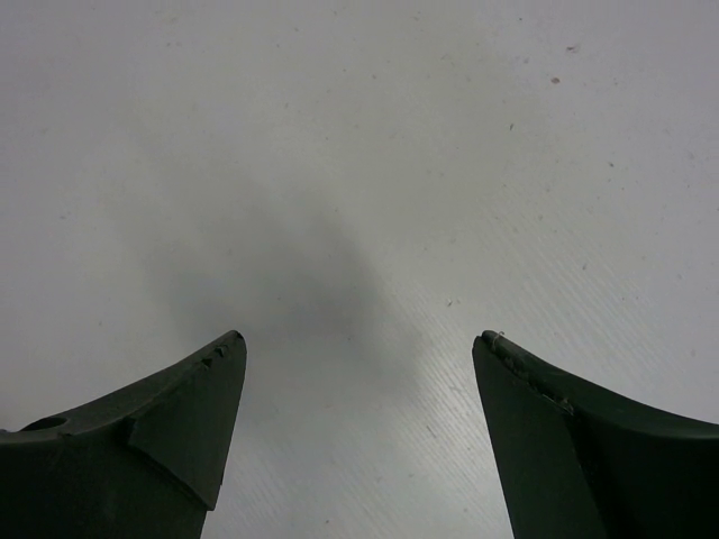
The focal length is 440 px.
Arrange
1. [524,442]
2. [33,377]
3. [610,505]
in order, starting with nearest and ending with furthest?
[610,505]
[524,442]
[33,377]

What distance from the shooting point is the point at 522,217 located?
29.2cm

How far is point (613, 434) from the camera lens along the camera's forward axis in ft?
0.217

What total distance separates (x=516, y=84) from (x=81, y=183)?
11.88 inches

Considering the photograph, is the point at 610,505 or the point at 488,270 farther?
the point at 488,270

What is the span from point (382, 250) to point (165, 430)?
213mm

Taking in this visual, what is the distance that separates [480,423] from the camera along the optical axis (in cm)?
27.8

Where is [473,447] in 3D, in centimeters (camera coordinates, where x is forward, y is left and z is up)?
(27.6, -6.8, -11.0)

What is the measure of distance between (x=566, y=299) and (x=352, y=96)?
197 mm

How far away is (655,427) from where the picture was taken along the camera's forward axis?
0.067 m

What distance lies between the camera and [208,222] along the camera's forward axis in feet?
0.950

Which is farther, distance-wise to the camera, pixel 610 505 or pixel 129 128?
pixel 129 128

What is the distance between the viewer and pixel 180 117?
0.297 m

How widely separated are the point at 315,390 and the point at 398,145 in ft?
0.556

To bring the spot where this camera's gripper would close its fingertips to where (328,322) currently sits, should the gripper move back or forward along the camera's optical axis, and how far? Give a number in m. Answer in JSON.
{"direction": "forward", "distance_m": 0.135}

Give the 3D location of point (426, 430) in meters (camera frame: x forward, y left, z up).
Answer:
(0.277, -0.038, -0.099)

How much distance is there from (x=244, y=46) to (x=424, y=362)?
24.7 cm

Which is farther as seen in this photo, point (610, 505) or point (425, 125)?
point (425, 125)

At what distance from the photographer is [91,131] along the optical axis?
295mm

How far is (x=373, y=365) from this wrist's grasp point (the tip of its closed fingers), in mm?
137

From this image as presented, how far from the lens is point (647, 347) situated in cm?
28.4

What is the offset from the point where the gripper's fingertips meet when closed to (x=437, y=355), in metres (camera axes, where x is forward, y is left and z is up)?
(0.133, -0.048, -0.030)

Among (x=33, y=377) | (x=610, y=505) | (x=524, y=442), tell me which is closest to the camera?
(x=610, y=505)

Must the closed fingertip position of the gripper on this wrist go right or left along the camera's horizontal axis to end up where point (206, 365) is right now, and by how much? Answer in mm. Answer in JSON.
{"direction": "left", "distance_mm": 38}

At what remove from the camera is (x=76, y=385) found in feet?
0.909

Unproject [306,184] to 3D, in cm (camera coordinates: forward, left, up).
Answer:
(29.3, 3.9, 5.8)

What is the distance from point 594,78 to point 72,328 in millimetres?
388
